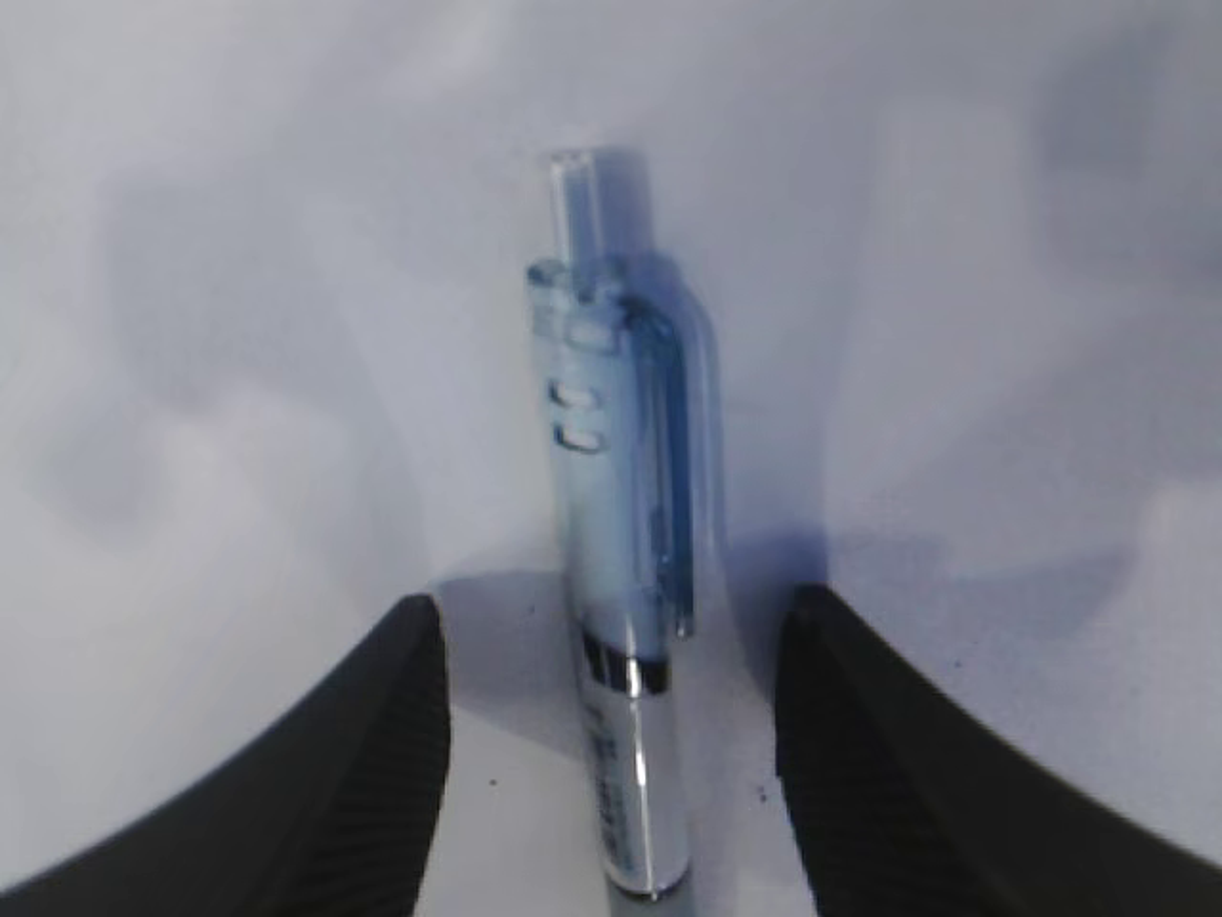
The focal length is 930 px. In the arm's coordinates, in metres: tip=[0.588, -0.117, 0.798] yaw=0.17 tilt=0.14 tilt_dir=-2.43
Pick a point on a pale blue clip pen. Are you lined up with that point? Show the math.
Pale blue clip pen: pixel (621, 575)
Spot straight below the gripper: (605, 619)
Offset right in the picture ≈ 0.002 m
Offset up in the picture ≈ 0.014 m
Picture right, in the arm's axes = (cos(yaw), sin(yaw)) = (cos(0.17), sin(0.17)) = (0.986, 0.169)
Picture up, in the arm's axes = (-sin(yaw), cos(yaw)) = (-0.169, 0.986)
Move = offset right × picture right + offset up × picture up = 0.002 × (0.986, 0.169) + 0.014 × (-0.169, 0.986) = (0.000, 0.014) m
Target = tip + move = (0.588, -0.117) + (0.000, 0.014) = (0.588, -0.103) m
Length of the move = √(0.000² + 0.014²) = 0.014 m
Lined up (within 0.02 m)? 0.014 < 0.02, so yes
